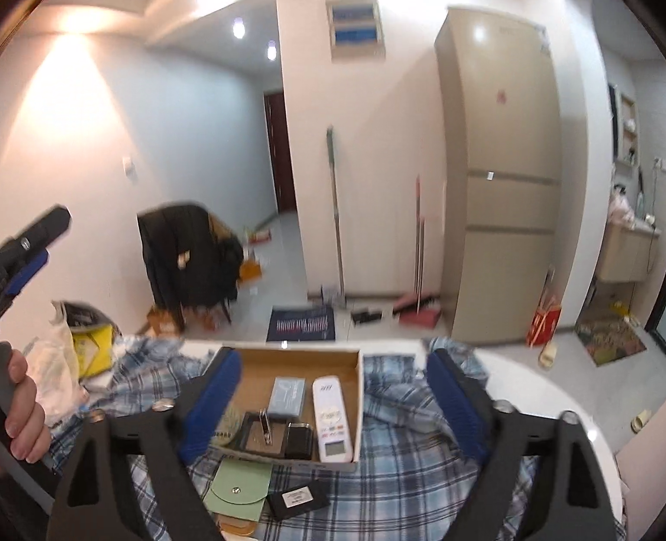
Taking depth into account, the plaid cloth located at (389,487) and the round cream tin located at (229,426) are 0.219 m apart.
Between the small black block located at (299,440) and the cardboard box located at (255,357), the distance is 0.184 m.
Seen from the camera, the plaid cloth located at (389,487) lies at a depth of 0.231 m.
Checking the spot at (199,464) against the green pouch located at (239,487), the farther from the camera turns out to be the spot at (199,464).
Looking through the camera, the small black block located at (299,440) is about 0.276 m away.
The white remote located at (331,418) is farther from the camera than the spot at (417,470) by 0.070 m.
